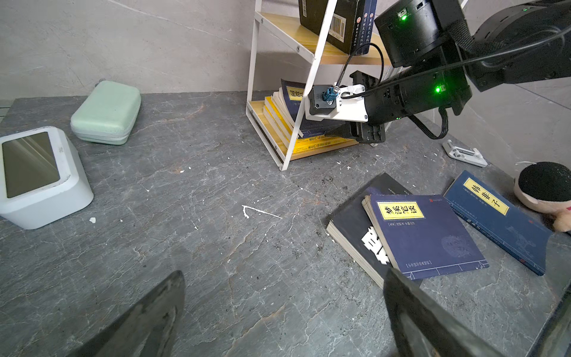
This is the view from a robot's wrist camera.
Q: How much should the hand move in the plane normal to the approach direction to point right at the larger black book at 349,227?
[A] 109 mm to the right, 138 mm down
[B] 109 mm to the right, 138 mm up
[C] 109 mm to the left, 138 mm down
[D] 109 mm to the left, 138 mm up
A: [A]
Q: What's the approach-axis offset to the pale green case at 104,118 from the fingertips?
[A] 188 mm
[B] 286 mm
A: [B]
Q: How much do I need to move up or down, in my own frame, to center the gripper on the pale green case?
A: 8 mm up.
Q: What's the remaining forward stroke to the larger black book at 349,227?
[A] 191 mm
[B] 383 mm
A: [A]
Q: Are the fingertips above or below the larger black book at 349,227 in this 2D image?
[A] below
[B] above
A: [A]
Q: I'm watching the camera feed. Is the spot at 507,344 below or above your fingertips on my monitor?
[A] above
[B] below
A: [B]
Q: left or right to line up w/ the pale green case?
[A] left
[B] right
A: [A]
